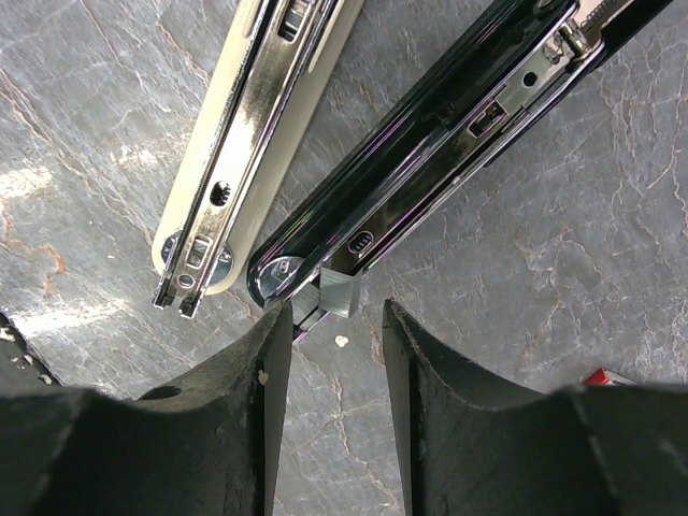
**Question:** How far is point x=687, y=360 from where the picture was taken?
**Answer:** 22 cm.

**Question:** Could you estimate how far point x=127, y=55 is from the camera?
**Answer:** 14 cm.

**Question:** depth of point x=550, y=240
**Answer:** 18 cm.

**Question:** distance camera point x=140, y=40
**Answer:** 13 cm.

**Question:** Could you figure out which of point x=360, y=47 and point x=103, y=240 is farther away?
**Answer:** Point x=103, y=240.

**Question:** What's the depth of point x=579, y=54 in this frame?
**Answer:** 12 cm.

